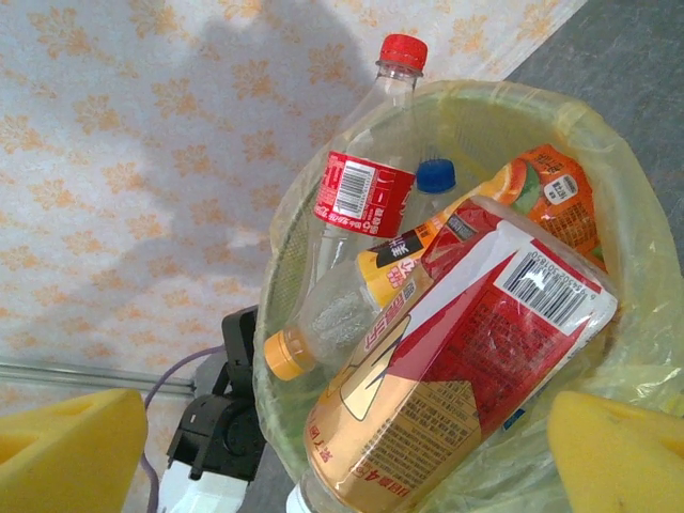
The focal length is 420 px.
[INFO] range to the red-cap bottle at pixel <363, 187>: 0.26 meters
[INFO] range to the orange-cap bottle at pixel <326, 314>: 0.24 meters
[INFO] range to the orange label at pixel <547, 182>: 0.20 meters
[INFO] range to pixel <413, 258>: 0.22 meters
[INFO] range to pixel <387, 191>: 0.27 meters
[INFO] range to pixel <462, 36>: 0.53 meters
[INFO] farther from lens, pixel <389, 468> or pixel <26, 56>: pixel <26, 56>
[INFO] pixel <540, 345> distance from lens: 0.15 meters
